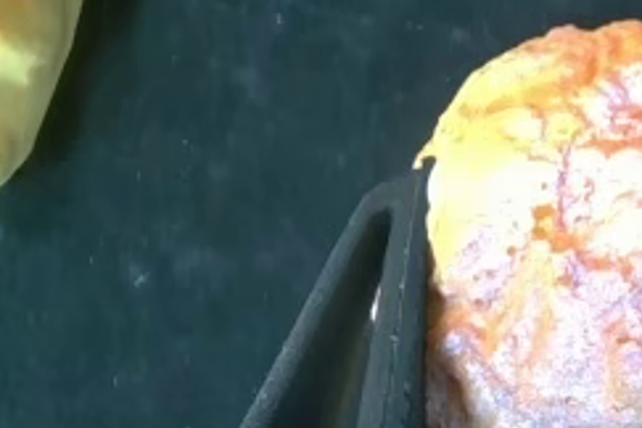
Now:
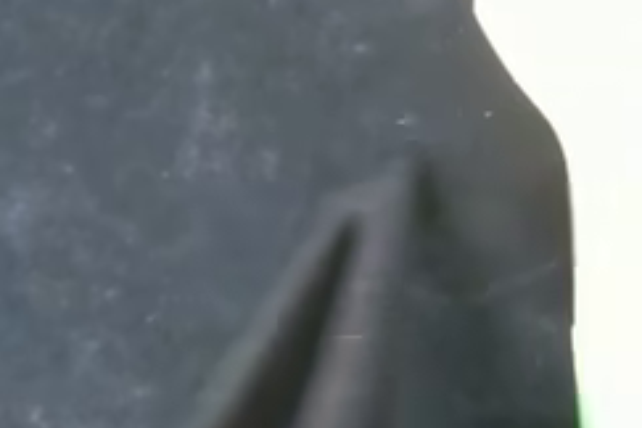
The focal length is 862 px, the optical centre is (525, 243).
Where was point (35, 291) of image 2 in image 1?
out of view
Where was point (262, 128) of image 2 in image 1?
out of view
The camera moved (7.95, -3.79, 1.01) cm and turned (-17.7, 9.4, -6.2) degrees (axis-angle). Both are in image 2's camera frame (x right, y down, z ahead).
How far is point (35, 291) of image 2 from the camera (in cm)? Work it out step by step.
Same point in image 1: out of view, so can't triangulate
Estimated depth ≈ 13.2 cm
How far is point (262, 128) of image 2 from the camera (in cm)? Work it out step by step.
Same point in image 1: out of view, so can't triangulate
Estimated depth ≈ 11.9 cm
